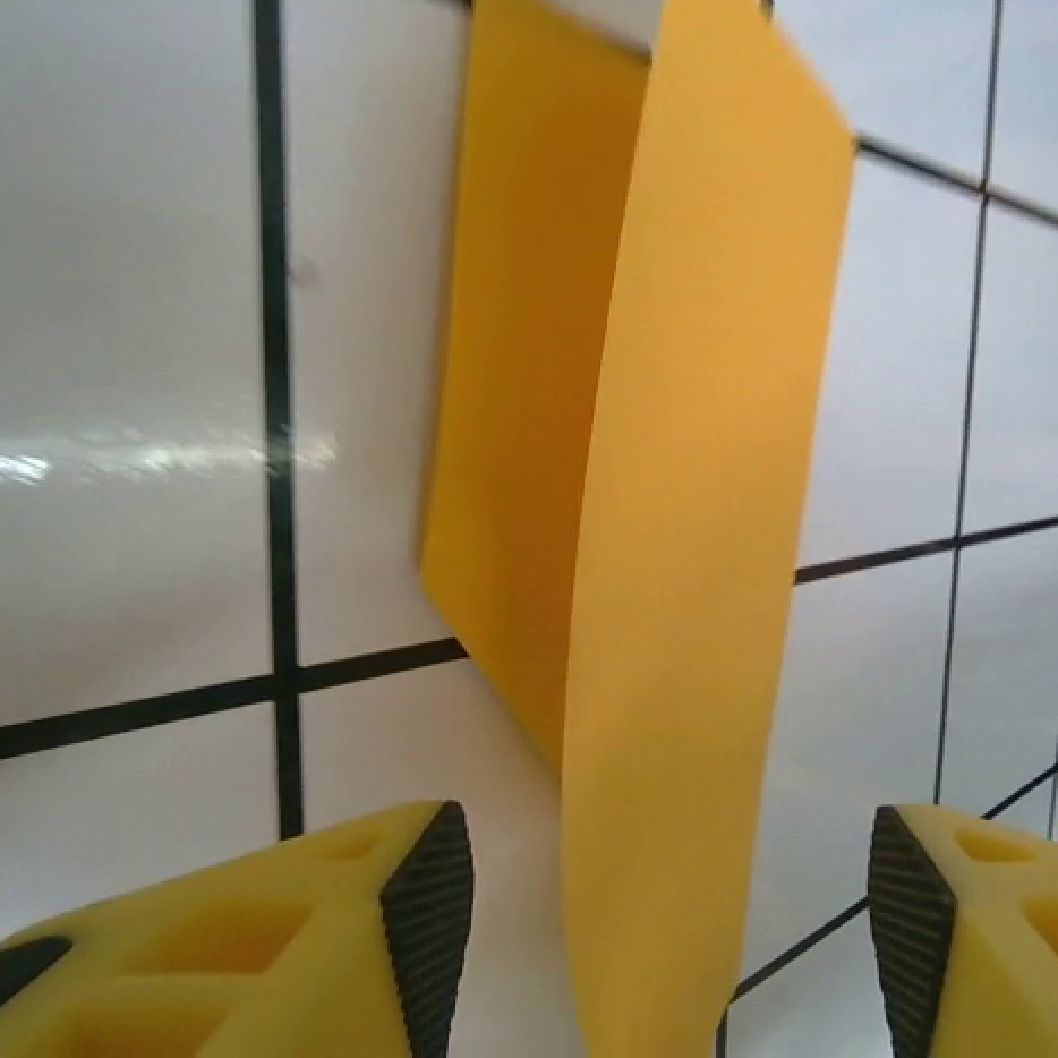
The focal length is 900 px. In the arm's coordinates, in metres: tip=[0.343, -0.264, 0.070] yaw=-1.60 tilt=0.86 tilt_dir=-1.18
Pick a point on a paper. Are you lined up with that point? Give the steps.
Paper: at (664, 660)
Going straight down, the gripper lands at: (372, 703)
Error right in the image ≈ 0.050 m
Error up in the image ≈ -0.002 m
Image right, in the arm's axes = (cos(yaw), sin(yaw)) = (cos(-1.60), sin(-1.60)) = (-0.029, -1.000)
Image up, in the arm's axes = (-sin(yaw), cos(yaw)) = (1.000, -0.029)
Move = error right × image right + error up × image up = 0.050 × (-0.029, -1.000) + (-0.002) × (1.000, -0.029) = (-0.003, -0.050) m
New position = tip + move = (0.343, -0.264) + (-0.003, -0.050) = (0.340, -0.314) m
Length of the move = √((-0.003)² + (-0.050)²) = 0.050 m
Lined up (within 0.02 m)? 0.050 ≥ 0.02, so no
